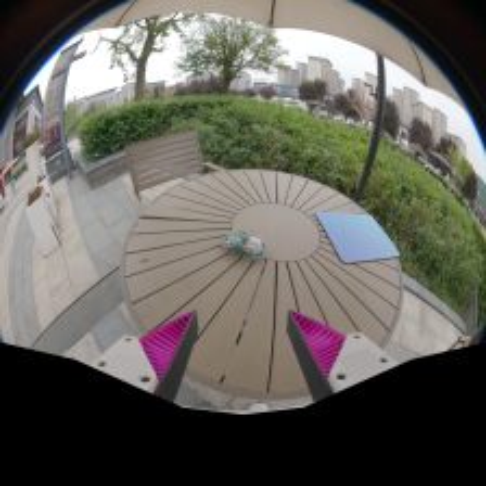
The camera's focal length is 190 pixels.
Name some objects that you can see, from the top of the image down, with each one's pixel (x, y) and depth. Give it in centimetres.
- wooden chair: [155, 161]; 94.9 cm
- blue laptop: [354, 237]; 49.4 cm

